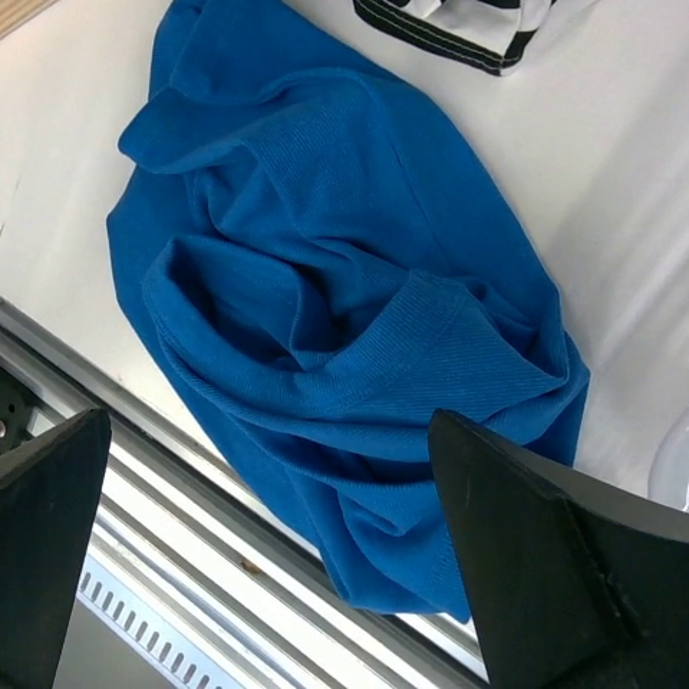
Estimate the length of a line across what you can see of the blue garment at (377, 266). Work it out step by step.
Physical span ~ 20.3 cm
Opposite edges: (188, 407), (491, 182)
Span in the image = sqrt((491 - 188)**2 + (407 - 182)**2) = 377 px
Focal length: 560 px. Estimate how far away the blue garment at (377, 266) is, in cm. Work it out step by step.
Distance from the camera = focal length * physical span / span in the image = 560 * 20.3 / 377 = 30.2 cm
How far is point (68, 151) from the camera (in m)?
0.367
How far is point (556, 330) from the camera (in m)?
0.244
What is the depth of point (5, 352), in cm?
41.0
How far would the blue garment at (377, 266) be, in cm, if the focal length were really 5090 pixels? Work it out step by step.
Distance from the camera = focal length * physical span / span in the image = 5090 * 20.3 / 377 = 274.1 cm
